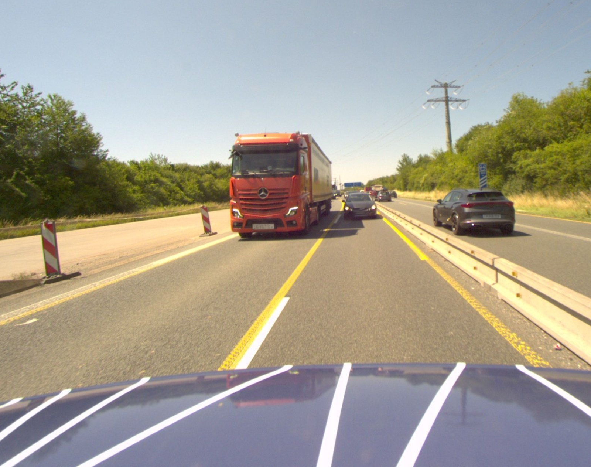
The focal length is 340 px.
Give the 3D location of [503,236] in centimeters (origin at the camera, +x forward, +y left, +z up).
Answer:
(744, -504, -10)

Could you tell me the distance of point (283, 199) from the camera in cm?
1130

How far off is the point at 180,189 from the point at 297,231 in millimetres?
50514

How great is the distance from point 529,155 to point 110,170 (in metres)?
43.6

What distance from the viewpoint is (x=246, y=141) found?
11665 millimetres

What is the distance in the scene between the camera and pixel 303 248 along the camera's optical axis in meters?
10.4

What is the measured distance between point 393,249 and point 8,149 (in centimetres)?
3858

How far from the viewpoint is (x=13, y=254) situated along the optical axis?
1628cm

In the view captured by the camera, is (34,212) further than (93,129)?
No

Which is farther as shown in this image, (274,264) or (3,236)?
(3,236)

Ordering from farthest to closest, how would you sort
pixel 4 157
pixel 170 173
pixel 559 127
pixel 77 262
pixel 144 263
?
pixel 170 173 > pixel 4 157 > pixel 559 127 > pixel 77 262 > pixel 144 263

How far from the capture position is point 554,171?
19338mm

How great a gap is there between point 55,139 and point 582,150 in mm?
46718

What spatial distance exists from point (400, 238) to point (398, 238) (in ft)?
0.81

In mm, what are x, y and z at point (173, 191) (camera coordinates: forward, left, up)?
(57135, 18770, 6978)

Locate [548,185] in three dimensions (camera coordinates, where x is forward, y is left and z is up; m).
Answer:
(21.37, -18.30, 3.34)

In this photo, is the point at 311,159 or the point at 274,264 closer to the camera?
the point at 274,264

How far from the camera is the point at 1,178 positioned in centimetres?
3508

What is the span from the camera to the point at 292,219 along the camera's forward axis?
11458 millimetres

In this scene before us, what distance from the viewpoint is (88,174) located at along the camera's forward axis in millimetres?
43150

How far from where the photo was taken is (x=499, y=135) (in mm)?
25504

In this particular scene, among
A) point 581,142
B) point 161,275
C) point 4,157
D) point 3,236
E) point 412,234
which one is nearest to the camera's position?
point 161,275

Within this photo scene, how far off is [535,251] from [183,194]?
55073 millimetres
